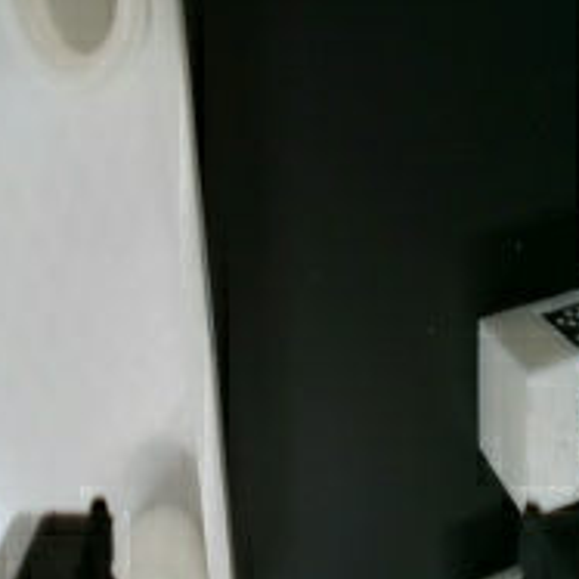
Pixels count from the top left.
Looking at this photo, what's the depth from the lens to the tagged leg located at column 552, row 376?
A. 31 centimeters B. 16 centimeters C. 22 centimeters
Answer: B
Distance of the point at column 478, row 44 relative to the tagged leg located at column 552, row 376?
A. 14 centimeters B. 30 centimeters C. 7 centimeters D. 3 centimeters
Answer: C
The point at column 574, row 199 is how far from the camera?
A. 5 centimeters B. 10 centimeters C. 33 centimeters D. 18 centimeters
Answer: D
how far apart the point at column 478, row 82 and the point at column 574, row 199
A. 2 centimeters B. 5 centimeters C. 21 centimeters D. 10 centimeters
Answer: B
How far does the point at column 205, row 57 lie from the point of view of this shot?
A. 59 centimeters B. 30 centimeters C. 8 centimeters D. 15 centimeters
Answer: D
